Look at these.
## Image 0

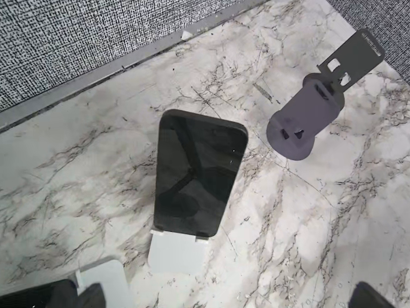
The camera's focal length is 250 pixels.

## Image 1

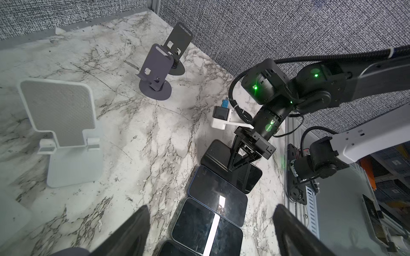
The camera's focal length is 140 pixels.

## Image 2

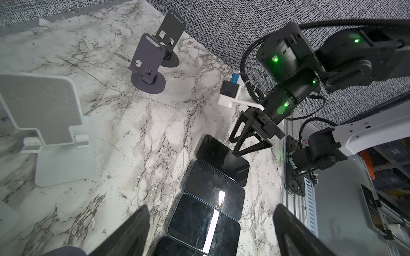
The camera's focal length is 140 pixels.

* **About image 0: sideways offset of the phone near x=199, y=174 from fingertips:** 22 mm to the left
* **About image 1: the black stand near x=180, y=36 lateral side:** left
